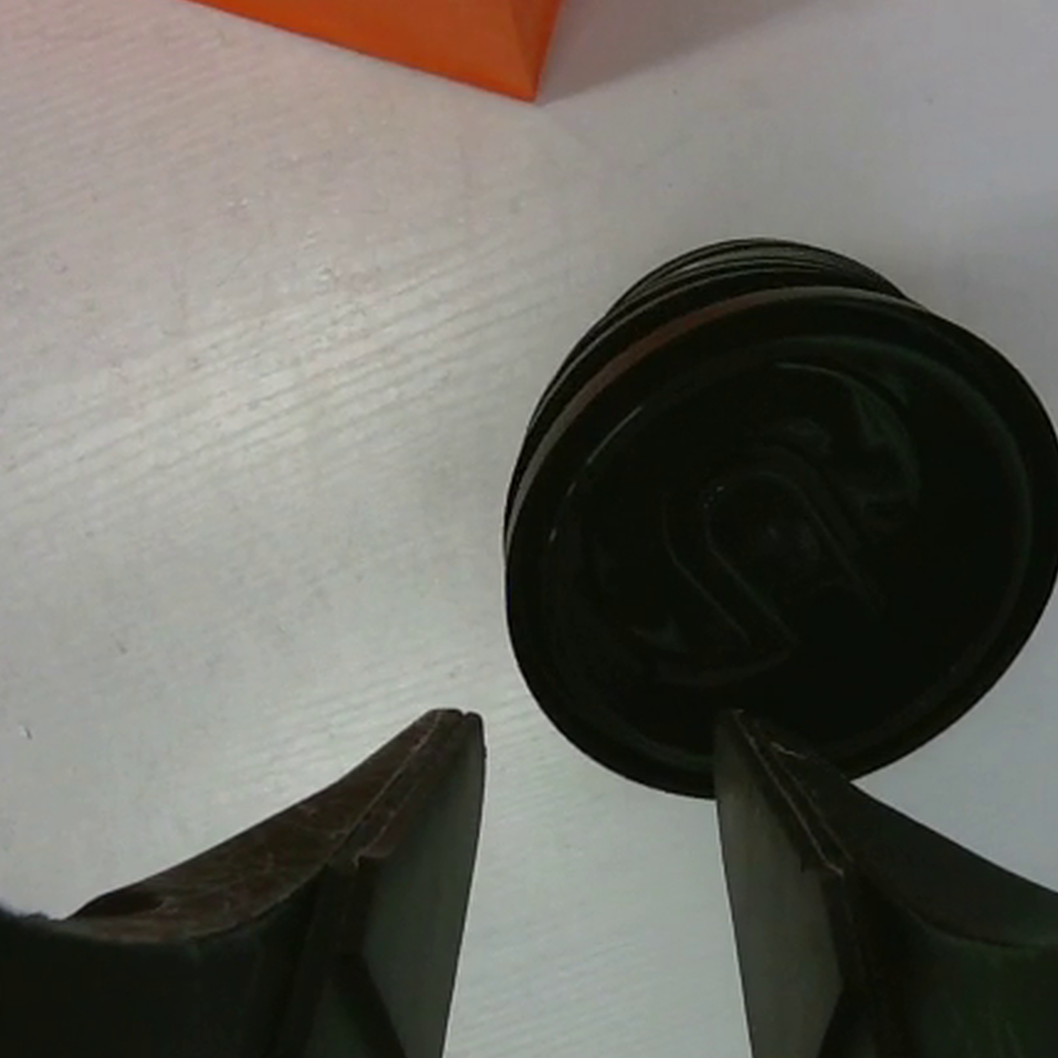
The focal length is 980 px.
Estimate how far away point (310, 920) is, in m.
0.070
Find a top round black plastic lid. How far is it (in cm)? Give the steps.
Position in the image: (866, 584)
Endpoints: (623, 773), (918, 307)
Size in the image = √((918 − 623)² + (773 − 307)²) = 552 px
Actual size ≈ 8.6 cm
Distance from the camera = focal length × actual size ÷ size in the image = 980 × 8.6 ÷ 552 = 15.3 cm
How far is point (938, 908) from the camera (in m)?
0.070
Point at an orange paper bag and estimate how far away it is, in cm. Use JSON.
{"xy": [475, 28], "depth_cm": 20.0}
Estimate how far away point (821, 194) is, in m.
0.248
